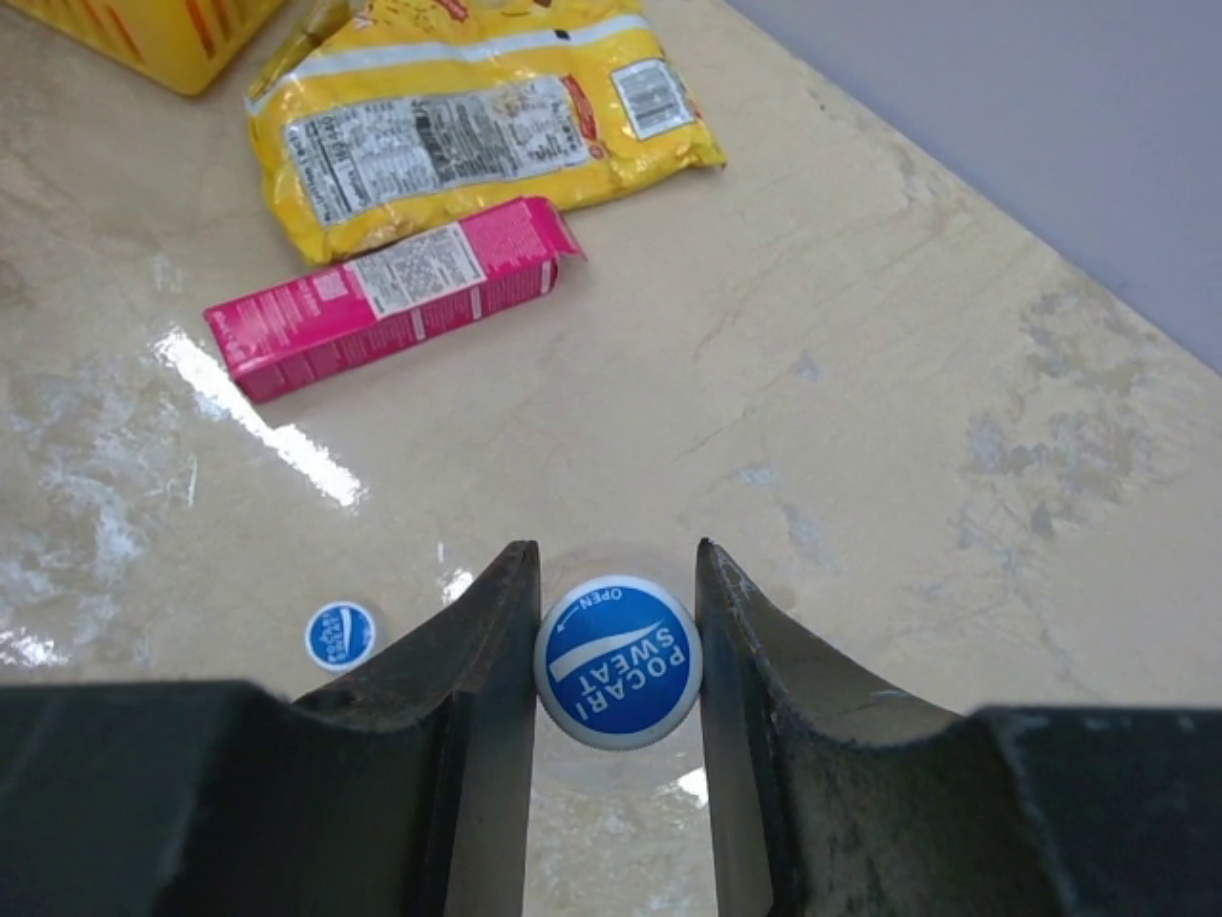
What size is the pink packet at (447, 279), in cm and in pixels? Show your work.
Actual size ≈ 16.9 cm
Edges: (223, 359), (571, 236)
Size in the image = √((571 - 223)² + (359 - 236)²) = 369 px
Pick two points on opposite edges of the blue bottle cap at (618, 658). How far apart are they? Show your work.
Actual size ≈ 2.7 cm
Edges: (618, 575), (618, 749)
Size in the image = 749 - 575 = 174 px
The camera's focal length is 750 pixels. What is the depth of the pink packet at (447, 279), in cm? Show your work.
Distance = focal length × actual size / size in the image = 750 × 16.9 / 369 = 34.3 cm
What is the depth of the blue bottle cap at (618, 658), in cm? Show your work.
Distance = focal length × actual size / size in the image = 750 × 2.7 / 174 = 11.6 cm
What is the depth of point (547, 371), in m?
0.380
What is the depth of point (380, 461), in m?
0.352
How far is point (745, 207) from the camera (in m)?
0.431
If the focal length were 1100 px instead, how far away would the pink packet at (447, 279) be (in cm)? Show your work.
Distance = focal length × actual size / size in the image = 1100 × 16.9 / 369 = 50.4 cm
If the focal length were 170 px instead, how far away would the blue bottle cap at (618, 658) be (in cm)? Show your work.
Distance = focal length × actual size / size in the image = 170 × 2.7 / 174 = 2.6 cm
